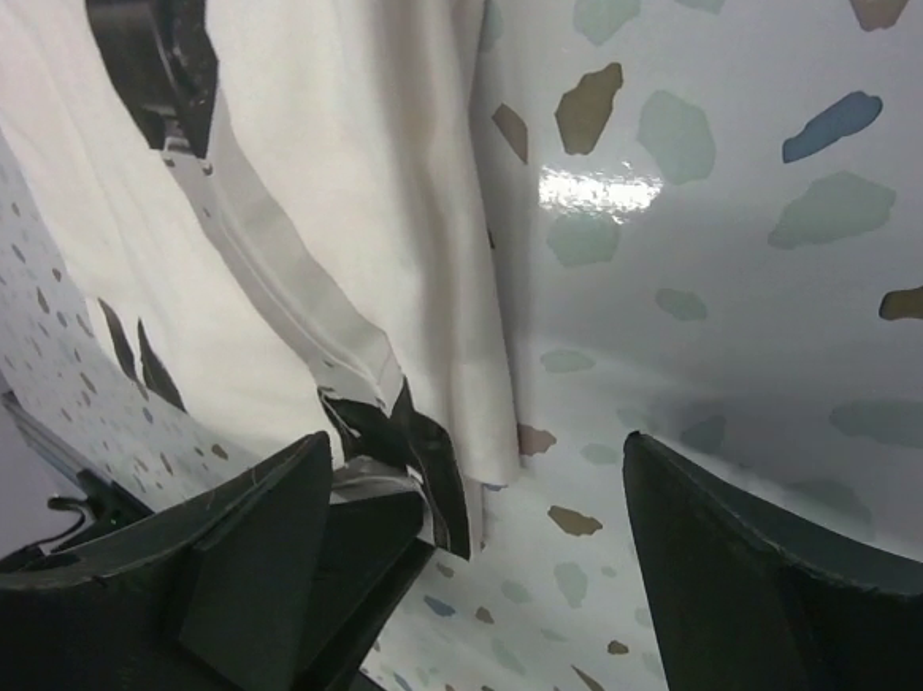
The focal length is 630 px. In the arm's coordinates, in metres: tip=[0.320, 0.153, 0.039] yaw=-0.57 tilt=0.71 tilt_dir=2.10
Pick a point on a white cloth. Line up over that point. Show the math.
White cloth: at (348, 78)
Where the gripper would land: (552, 386)
Gap right in the picture ~ -0.034 m
Gap up in the picture ~ 0.078 m
Picture right, in the arm's axes = (cos(yaw), sin(yaw)) = (cos(-0.57), sin(-0.57)) = (0.842, -0.540)
Picture up, in the arm's axes = (-sin(yaw), cos(yaw)) = (0.540, 0.842)
Move = gap right * picture right + gap up * picture up = -0.034 * (0.842, -0.540) + 0.078 * (0.540, 0.842) = (0.013, 0.084) m
Goal = tip + move = (0.320, 0.153) + (0.013, 0.084) = (0.333, 0.237) m
Length of the move = sqrt(0.013**2 + 0.084**2) = 0.085 m
Lined up before the move (within 0.02 m)? 0.085 >= 0.02, so no
